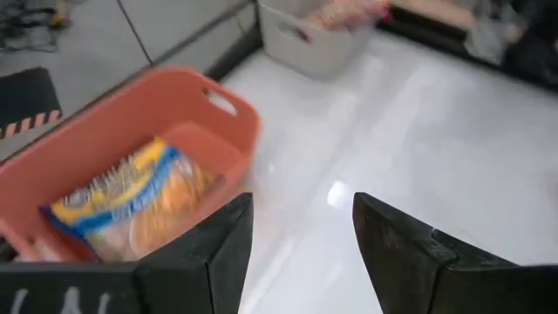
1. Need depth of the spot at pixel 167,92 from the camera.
The depth is 30.4 centimetres.
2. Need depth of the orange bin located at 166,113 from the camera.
The depth is 32.0 centimetres.
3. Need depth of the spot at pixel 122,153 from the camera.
The depth is 29.6 centimetres.
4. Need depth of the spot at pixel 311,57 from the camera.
The depth is 39.2 centimetres.
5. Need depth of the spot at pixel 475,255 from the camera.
The depth is 6.1 centimetres.
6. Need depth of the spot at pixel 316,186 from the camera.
The depth is 30.5 centimetres.
